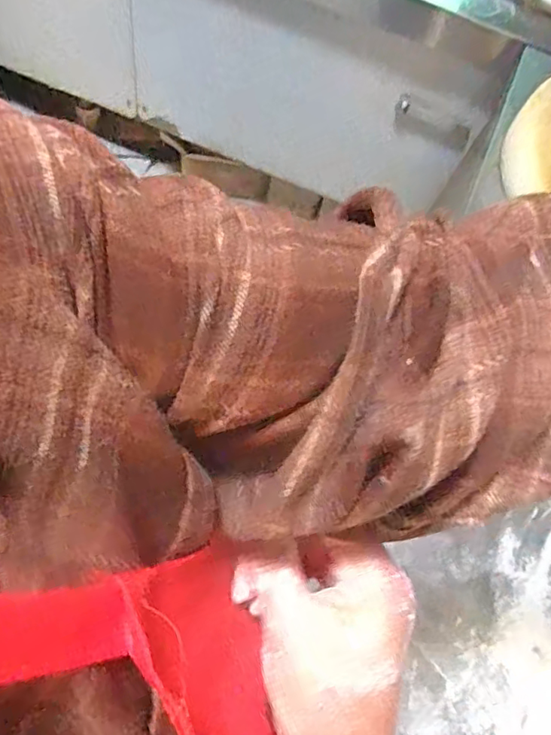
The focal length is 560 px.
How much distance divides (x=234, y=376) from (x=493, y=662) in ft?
2.082

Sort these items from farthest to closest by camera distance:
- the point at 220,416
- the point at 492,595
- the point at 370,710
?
1. the point at 492,595
2. the point at 370,710
3. the point at 220,416

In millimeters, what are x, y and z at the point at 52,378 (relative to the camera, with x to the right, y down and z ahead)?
(-52, 3, 127)

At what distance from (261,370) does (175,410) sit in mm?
29

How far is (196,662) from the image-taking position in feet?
0.583

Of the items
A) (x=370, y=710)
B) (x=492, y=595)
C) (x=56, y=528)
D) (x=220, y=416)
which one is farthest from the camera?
(x=492, y=595)

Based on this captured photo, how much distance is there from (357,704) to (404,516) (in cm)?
6.7

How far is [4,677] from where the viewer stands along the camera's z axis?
0.375 ft

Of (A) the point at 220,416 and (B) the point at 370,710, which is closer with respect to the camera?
(A) the point at 220,416

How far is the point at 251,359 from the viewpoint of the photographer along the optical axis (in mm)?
150

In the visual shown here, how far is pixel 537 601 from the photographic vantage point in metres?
0.658

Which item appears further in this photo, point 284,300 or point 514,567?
point 514,567

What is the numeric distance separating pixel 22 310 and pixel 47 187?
32 mm

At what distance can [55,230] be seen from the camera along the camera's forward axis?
130mm

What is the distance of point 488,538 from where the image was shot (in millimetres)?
677

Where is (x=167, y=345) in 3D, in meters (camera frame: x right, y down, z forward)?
(-0.029, -0.005, 0.146)

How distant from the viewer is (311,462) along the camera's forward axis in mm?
161

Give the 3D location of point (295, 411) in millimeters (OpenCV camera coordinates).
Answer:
(5, 14, 165)

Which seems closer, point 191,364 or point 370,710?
point 191,364

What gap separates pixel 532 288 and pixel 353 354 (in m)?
0.068

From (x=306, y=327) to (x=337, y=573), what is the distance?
101 mm

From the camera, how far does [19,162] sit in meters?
0.127

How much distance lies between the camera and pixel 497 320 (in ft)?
0.513
